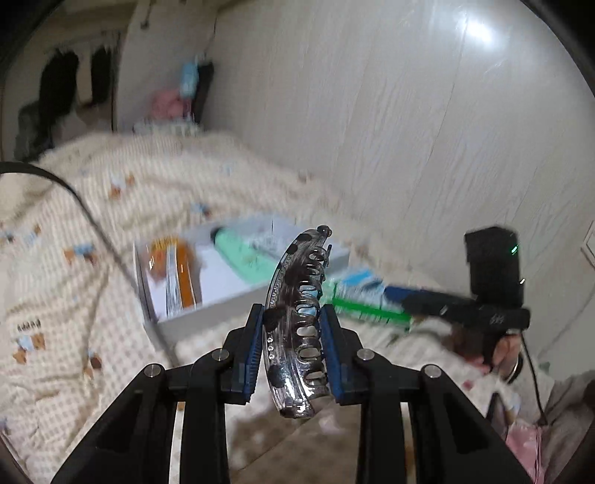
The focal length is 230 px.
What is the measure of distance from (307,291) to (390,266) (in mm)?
509

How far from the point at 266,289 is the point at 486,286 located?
248mm

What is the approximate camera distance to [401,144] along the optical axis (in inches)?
22.36

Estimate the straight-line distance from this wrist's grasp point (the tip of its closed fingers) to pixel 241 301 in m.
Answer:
0.098

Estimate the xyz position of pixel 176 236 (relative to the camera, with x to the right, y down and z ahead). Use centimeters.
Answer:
(-18.3, -2.9, 33.0)

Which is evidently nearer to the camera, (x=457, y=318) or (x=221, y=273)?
(x=457, y=318)

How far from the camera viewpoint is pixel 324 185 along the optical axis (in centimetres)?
70.7

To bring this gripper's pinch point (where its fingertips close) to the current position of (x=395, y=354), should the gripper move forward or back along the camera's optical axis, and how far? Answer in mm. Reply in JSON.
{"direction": "forward", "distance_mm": 43}

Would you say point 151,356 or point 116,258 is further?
point 116,258

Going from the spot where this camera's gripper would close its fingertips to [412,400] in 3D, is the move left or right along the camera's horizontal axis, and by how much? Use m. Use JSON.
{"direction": "right", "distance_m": 0.043}

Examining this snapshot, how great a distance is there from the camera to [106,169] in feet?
1.277

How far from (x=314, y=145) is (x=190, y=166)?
0.515 metres

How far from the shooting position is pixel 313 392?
9.0cm

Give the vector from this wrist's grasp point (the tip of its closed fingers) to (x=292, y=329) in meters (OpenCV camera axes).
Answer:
(0.000, 0.002, -0.023)

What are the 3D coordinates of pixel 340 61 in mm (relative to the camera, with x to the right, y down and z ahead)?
(175, -686, 583)

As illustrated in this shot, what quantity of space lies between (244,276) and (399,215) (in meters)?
0.554

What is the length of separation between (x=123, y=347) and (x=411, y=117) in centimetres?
79.9

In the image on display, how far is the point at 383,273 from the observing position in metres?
0.528

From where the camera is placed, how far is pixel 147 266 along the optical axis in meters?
0.283

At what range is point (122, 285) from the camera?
0.269 m

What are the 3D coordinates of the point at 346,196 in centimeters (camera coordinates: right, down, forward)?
(19.4, -20.4, 78.1)

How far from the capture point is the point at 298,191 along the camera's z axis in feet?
1.991

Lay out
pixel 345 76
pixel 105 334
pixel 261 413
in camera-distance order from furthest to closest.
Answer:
pixel 345 76 → pixel 105 334 → pixel 261 413

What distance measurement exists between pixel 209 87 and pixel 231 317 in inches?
67.26

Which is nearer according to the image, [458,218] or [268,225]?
[268,225]

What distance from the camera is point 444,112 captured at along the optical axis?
43.0cm

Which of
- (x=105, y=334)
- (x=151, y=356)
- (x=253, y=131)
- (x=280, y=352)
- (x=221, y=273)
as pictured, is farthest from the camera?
(x=253, y=131)
